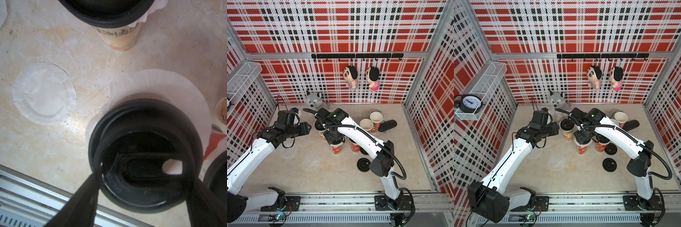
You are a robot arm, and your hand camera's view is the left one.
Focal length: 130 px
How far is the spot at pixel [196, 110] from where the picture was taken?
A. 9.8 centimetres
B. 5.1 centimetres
A
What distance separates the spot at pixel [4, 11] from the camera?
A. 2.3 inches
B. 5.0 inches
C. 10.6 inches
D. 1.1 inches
C
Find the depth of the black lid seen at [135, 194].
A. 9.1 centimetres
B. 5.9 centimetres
A
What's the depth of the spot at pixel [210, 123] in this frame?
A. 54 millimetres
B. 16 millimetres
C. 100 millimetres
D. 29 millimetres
C
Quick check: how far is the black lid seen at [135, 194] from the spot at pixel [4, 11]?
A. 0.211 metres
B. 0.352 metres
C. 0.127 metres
B
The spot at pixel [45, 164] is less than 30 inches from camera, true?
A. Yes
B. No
A
